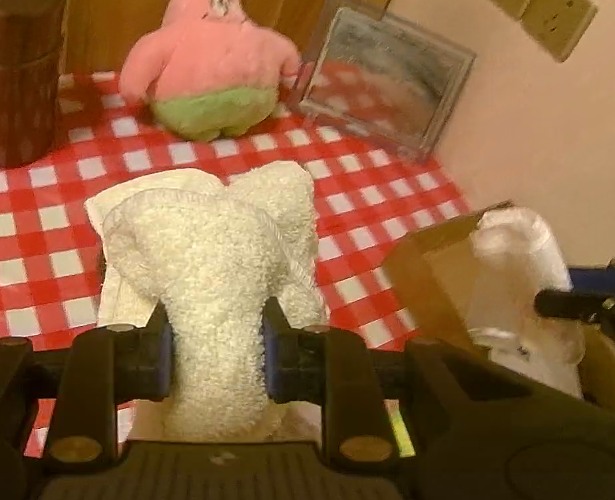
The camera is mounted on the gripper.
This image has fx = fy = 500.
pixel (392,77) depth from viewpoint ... 63 cm.
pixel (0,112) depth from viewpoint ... 39 cm.
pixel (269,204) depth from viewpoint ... 16 cm.
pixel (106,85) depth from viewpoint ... 57 cm.
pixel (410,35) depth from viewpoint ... 60 cm.
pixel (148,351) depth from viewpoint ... 10 cm.
